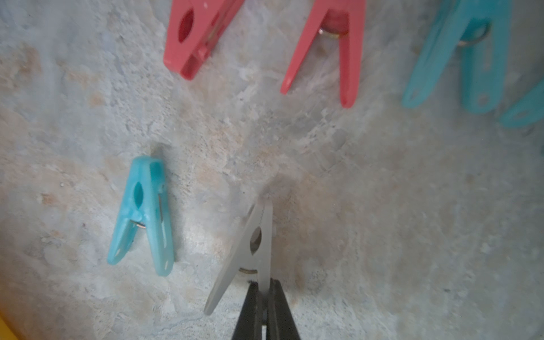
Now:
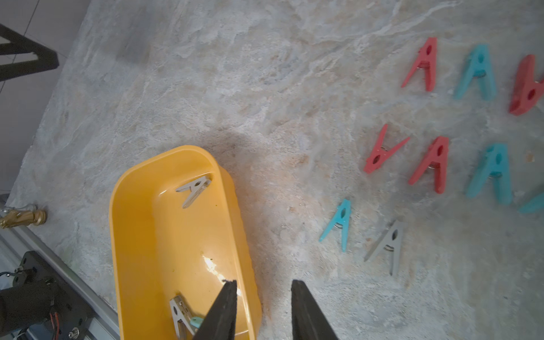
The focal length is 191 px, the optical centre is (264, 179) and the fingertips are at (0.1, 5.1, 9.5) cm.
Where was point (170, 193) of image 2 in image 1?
out of view
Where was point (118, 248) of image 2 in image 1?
out of view
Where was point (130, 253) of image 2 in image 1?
out of view
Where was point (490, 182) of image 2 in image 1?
[457, 59]
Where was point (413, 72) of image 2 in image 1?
out of view
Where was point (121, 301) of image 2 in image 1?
out of view
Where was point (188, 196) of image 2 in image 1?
out of view
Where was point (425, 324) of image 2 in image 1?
out of view
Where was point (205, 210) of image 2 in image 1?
out of view
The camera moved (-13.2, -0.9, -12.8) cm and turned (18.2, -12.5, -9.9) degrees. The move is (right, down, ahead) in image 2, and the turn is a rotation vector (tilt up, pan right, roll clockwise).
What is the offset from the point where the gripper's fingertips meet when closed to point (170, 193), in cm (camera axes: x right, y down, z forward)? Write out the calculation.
Match in image 1: out of view, so can't triangulate
Depth by eye ≈ 29.8 cm
Right of the camera ≈ -14.6 cm
Down from the camera ≈ 2.0 cm
Offset = (right, down, depth) - fingertips = (-14.6, 2.0, 29.8) - (0.1, 5.1, 9.5) = (-14.7, -3.1, 20.3) cm
Would closing now pinch that exact spot? no
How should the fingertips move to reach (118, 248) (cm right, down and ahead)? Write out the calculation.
Match in image 1: out of view, so can't triangulate
Depth by eye ≈ 24.1 cm
Right of the camera ≈ -18.4 cm
Down from the camera ≈ 8.2 cm
Offset = (right, down, depth) - fingertips = (-18.4, 8.2, 24.1) - (0.1, 5.1, 9.5) = (-18.5, 3.1, 14.6) cm
Would closing now pinch that exact spot? no
